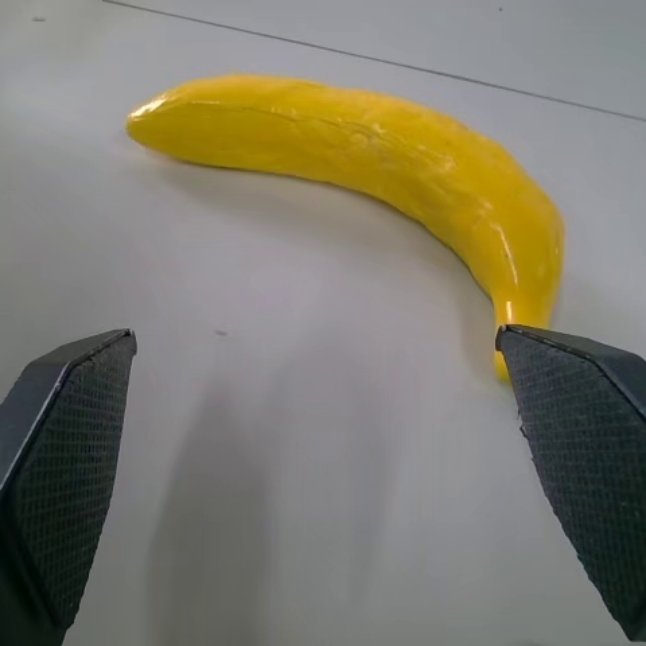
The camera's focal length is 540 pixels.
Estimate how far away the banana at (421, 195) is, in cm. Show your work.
Actual size: about 12.4 cm
Edges: (197, 81), (563, 267)
Size in pixels = sqrt((563 - 197)^2 + (267 - 81)^2) = 411 px
Distance from the camera = focal length * actual size / size in pixels = 540 * 12.4 / 411 = 16.3 cm
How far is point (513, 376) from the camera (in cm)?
9.6
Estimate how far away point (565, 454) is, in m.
0.079
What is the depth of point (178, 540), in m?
0.104
